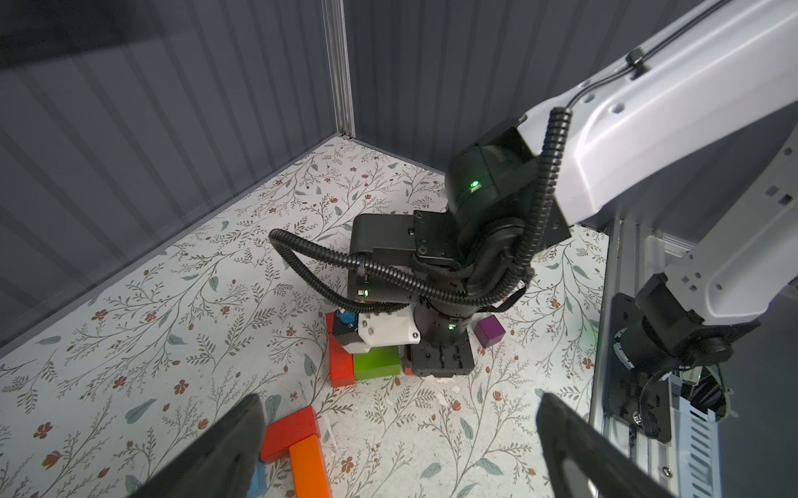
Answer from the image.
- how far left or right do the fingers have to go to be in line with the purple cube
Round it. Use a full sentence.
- The sideways correction needed to align the end effector with the purple cube is 13 cm right.
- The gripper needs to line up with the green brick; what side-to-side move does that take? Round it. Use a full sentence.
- To line the gripper up with the green brick, it needs to move 3 cm left.
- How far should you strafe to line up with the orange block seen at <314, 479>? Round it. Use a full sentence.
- With respect to the gripper tips, the lateral displacement of the orange block seen at <314, 479> is 9 cm left.
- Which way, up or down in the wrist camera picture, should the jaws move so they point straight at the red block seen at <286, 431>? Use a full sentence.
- Pointing the TCP at the red block seen at <286, 431> means moving it in the image down.
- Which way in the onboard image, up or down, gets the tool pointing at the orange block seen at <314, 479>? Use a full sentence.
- In the wrist camera image, pointing straight at the orange block seen at <314, 479> requires the gripper to move down.
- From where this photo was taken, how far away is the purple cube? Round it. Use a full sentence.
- The z-distance from the camera to the purple cube is 39 cm.
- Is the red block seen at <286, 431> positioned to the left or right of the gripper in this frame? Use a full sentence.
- To bring the tool in line with the red block seen at <286, 431>, nudge it left.
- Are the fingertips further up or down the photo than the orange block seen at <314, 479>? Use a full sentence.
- In the photo, the fingertips appear further up.
